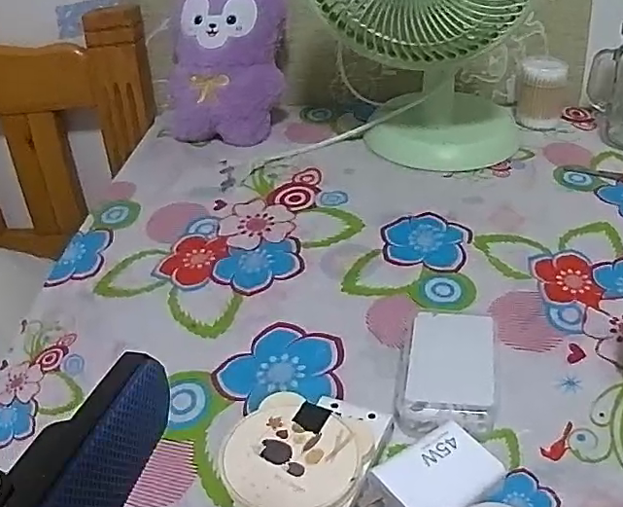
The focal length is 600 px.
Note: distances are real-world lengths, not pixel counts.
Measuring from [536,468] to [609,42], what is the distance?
0.583 meters

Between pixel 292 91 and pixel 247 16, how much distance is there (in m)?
0.146

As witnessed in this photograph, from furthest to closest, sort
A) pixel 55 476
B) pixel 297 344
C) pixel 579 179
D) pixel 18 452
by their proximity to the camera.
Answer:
pixel 579 179 → pixel 297 344 → pixel 18 452 → pixel 55 476

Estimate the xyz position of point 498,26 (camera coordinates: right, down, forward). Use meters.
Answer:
(0.157, -0.194, 0.470)

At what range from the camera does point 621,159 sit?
579 mm

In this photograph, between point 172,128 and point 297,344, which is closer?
point 297,344

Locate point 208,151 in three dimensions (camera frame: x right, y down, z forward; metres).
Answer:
(-0.115, -0.110, 0.647)

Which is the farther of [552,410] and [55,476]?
[552,410]

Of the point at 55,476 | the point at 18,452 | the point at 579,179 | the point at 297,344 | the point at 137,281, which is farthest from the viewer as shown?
the point at 579,179

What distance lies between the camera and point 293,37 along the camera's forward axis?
0.694m

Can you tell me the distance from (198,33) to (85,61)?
0.178 metres

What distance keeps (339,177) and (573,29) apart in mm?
364

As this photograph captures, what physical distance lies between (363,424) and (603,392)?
6.20 inches

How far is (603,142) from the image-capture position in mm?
614

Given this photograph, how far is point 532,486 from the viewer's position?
29.7 centimetres

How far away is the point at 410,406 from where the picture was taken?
1.066 feet

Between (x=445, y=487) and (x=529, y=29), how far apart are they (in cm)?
58.3

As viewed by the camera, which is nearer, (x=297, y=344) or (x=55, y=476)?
(x=55, y=476)

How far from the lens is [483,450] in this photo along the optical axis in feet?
0.960

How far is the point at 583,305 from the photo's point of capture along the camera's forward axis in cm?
40.7

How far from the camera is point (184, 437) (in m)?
0.347

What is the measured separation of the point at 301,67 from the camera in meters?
0.715

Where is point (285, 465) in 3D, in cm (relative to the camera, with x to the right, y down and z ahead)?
(-1.6, 10.8, 29.4)
